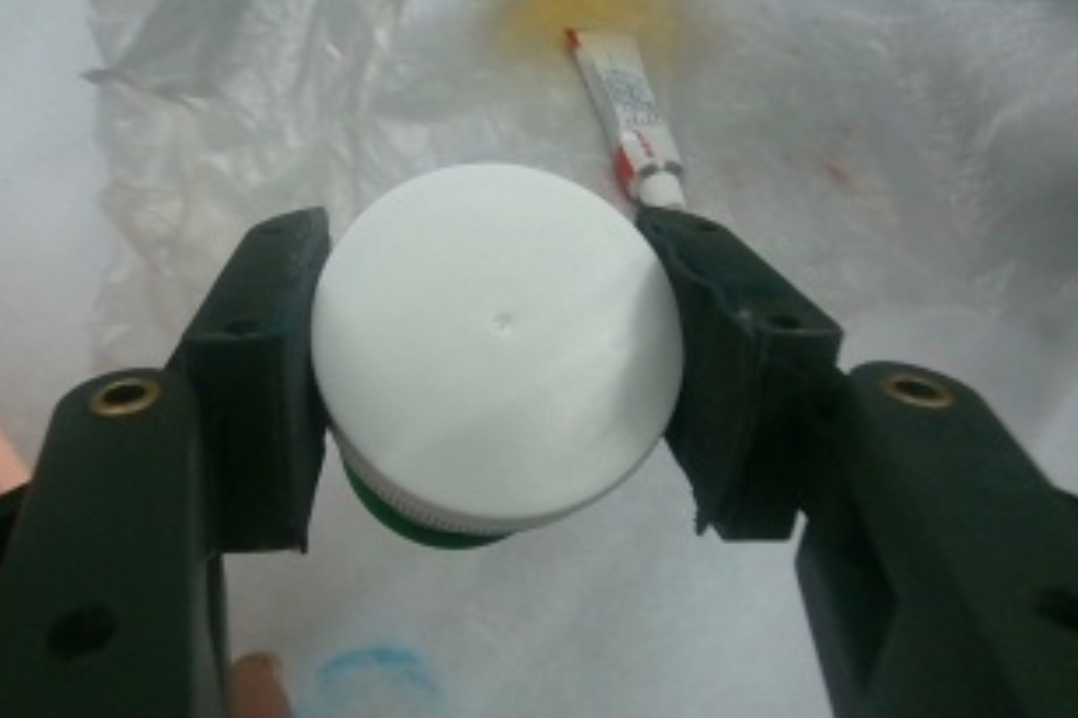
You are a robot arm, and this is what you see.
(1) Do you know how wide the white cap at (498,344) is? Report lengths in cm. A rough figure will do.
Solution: 4 cm.
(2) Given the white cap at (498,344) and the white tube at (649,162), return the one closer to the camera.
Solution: The white cap.
